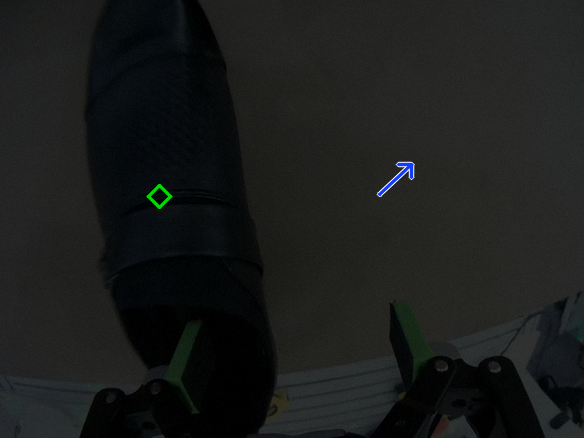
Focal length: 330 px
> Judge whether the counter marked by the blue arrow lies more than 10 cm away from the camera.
Yes
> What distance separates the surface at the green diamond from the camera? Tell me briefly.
12.4 cm or so.
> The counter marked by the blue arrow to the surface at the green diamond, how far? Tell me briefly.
About 17.1 cm apart.
